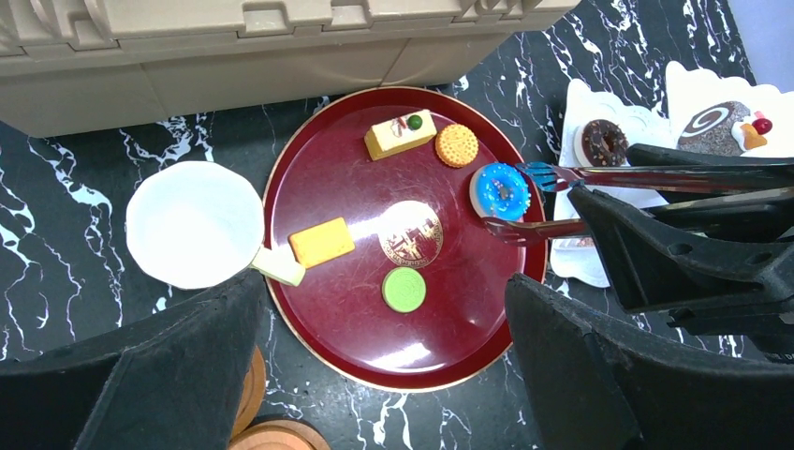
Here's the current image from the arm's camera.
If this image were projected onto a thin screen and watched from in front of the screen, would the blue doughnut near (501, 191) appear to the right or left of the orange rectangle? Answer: right
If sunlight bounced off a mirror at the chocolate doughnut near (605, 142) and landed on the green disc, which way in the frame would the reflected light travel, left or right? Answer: left
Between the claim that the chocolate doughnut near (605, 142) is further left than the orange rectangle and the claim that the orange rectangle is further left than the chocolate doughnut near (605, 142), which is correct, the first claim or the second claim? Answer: the second claim
